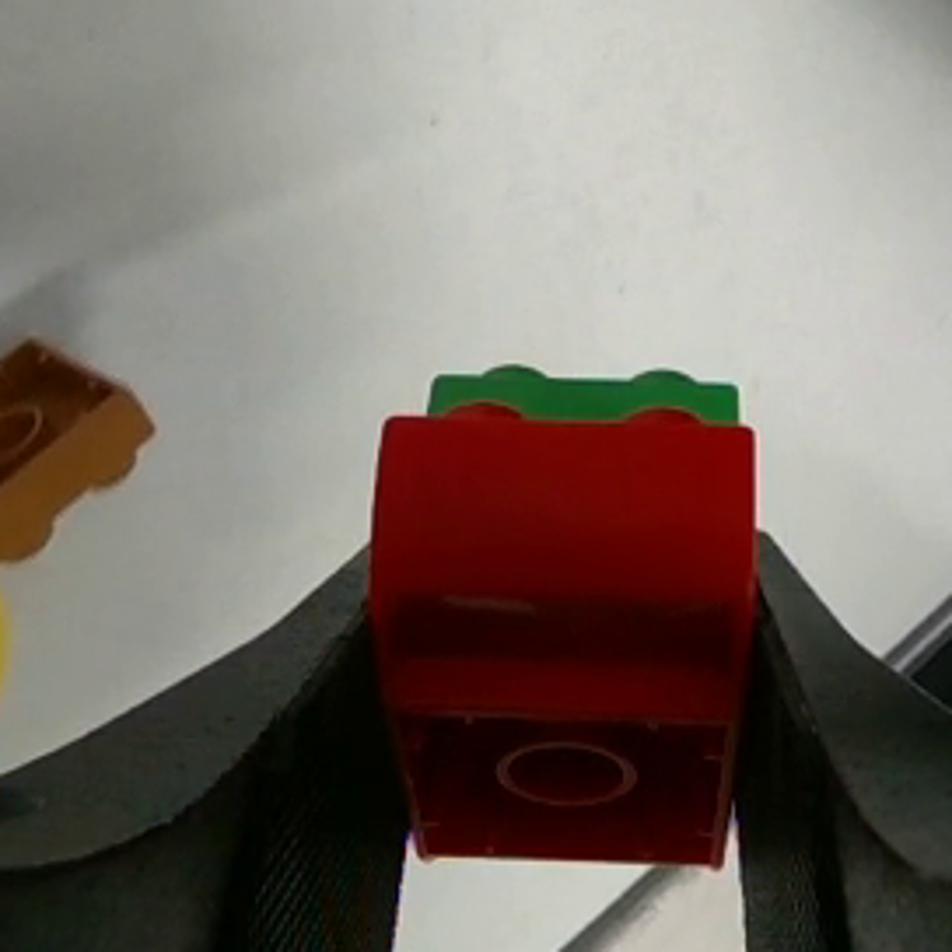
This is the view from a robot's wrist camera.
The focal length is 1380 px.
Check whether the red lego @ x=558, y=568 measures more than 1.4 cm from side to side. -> yes
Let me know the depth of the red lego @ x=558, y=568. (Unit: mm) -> 109 mm
